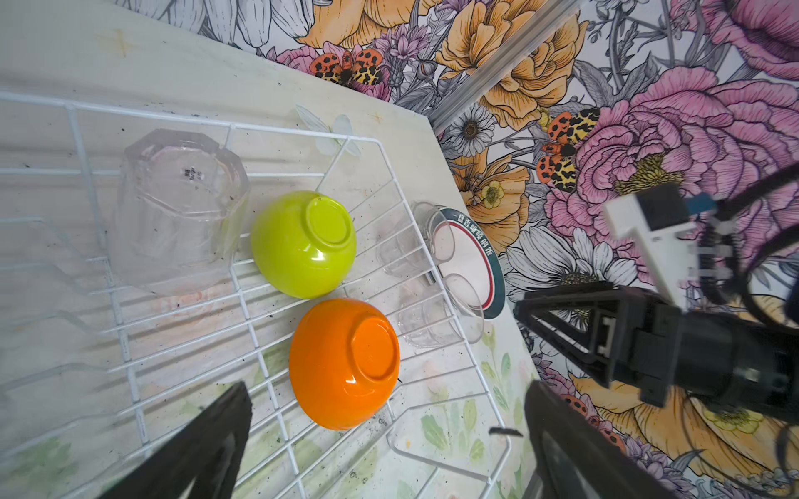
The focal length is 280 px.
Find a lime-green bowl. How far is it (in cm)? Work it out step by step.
Location: (303, 231)
Endpoints: (272, 202), (338, 285)
Size in the image = √((338 − 272)² + (285 − 202)²) = 106 px
Actual size ≈ 9.9 cm
Distance from the camera = focal length × actual size / size in the image = 280 × 9.9 / 106 = 26.2 cm
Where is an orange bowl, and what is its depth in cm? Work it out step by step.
Location: (345, 345)
Endpoints: (289, 364), (399, 364)
Size in the image = 399 − 289 = 110 px
Actual size ≈ 9.9 cm
Distance from the camera = focal length × actual size / size in the image = 280 × 9.9 / 110 = 25.2 cm
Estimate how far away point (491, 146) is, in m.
0.695
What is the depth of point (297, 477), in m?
0.231
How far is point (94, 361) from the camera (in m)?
0.197
